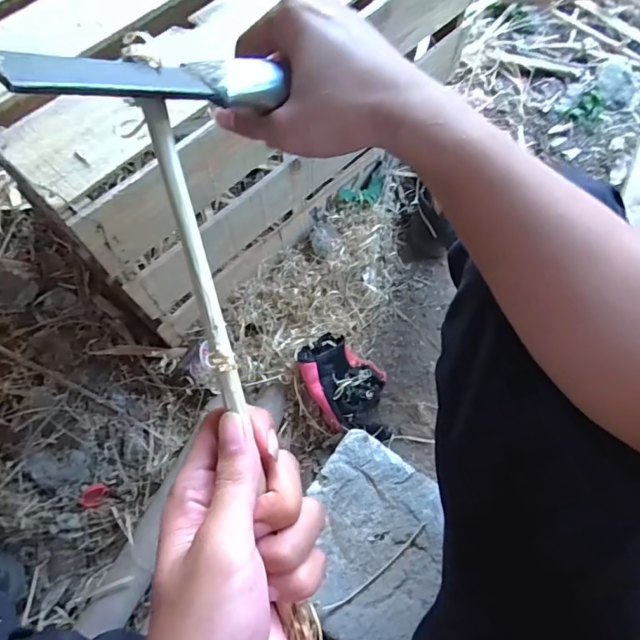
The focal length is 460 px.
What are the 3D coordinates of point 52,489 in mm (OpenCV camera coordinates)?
(-359, 228, 612)

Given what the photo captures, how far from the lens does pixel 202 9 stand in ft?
1.44

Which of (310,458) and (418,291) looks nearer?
(310,458)

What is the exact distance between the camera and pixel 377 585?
1.585ft

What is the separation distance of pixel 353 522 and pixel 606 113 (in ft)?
2.84

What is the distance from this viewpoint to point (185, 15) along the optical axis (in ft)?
1.43

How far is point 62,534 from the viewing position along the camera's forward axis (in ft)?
2.02

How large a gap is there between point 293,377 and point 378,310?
18.2 cm

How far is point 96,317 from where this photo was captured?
27.25 inches

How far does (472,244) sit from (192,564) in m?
0.22

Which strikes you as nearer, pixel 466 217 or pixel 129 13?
pixel 466 217

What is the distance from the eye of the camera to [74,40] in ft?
1.37

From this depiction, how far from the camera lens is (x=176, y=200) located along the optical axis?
223 millimetres

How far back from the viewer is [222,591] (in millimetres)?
169

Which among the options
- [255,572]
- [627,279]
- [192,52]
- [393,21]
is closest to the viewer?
[255,572]

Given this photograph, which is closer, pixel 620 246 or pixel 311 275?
pixel 620 246

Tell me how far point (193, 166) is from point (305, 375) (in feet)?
0.96

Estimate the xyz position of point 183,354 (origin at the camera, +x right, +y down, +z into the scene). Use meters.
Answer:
(-0.194, 0.049, 0.649)

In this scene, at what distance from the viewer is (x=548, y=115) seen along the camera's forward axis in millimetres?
852

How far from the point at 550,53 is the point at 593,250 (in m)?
0.91

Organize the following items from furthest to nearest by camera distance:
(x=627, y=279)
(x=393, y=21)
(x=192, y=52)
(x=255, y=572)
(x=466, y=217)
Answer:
(x=393, y=21), (x=192, y=52), (x=466, y=217), (x=627, y=279), (x=255, y=572)

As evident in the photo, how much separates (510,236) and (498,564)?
0.837 feet

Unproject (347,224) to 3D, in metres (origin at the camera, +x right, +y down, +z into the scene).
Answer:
(0.043, -0.149, 0.710)
